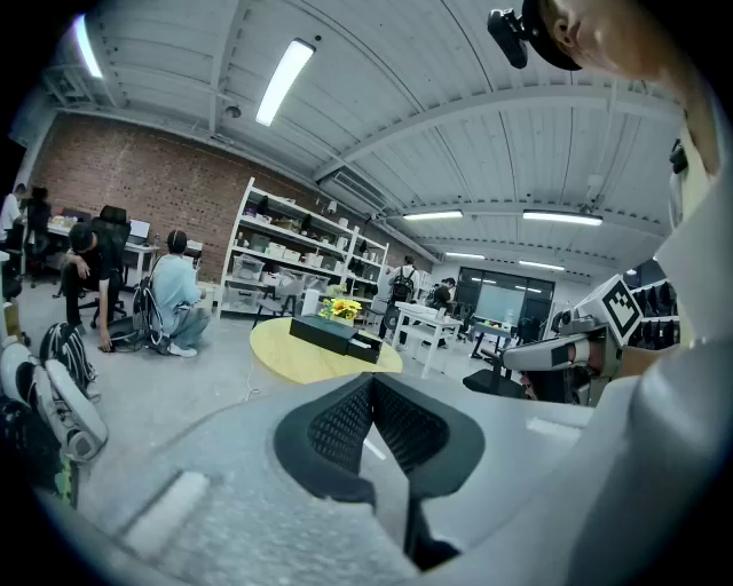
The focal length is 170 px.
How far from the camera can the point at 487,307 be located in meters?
4.749

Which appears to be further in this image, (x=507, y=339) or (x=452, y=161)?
(x=507, y=339)

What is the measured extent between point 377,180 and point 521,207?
101.24 inches

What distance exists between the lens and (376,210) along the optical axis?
3.561m

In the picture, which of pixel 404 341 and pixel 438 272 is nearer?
pixel 404 341

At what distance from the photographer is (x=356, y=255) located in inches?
136.05

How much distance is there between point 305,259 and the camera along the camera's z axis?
2.843m

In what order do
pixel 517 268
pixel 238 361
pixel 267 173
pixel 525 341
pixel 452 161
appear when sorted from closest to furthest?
pixel 238 361 < pixel 452 161 < pixel 267 173 < pixel 525 341 < pixel 517 268

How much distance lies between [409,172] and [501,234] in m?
2.751

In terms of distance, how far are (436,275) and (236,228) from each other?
5.319 meters

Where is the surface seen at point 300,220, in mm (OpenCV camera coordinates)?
(-1222, -1255, 2856)

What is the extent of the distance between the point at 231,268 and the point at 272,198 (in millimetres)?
1233

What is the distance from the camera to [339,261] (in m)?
3.179

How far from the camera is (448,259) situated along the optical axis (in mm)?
5251

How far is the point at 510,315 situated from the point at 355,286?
15.473 ft

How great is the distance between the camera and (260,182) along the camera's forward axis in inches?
95.11

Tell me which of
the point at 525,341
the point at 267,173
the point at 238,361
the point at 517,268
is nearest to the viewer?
the point at 238,361

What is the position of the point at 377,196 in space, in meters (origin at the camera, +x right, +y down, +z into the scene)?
(0.167, -1.902, 3.241)

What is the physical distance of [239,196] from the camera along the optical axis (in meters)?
2.254

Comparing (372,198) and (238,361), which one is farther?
(372,198)

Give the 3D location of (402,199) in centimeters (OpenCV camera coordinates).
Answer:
(72.6, -197.1, 347.4)

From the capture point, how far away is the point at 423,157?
2.044 meters

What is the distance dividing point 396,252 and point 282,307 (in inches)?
152.26
